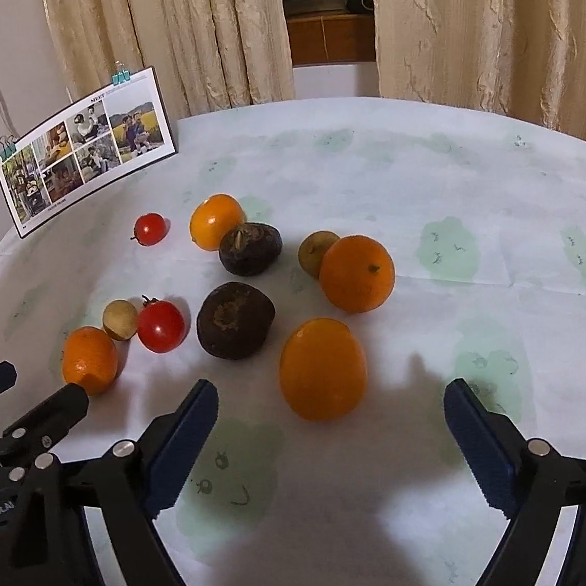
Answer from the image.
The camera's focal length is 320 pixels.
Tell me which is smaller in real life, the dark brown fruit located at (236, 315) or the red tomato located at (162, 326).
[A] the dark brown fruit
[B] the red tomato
B
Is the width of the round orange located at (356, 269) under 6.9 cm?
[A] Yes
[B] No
A
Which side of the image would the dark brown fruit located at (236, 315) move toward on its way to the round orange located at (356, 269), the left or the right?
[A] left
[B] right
B
